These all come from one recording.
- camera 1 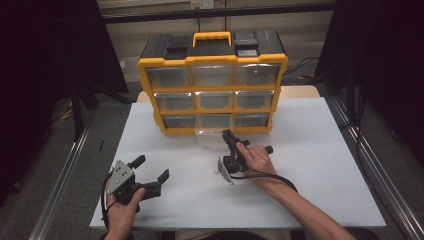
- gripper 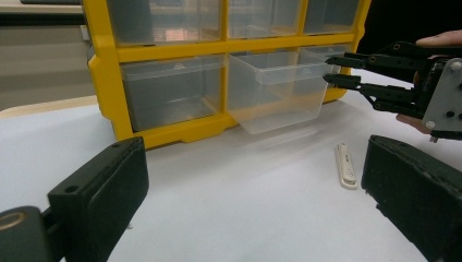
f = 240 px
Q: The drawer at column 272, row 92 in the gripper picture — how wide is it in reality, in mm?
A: It measures about 122 millimeters.
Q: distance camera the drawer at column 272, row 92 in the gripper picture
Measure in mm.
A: Maybe 263 millimeters.
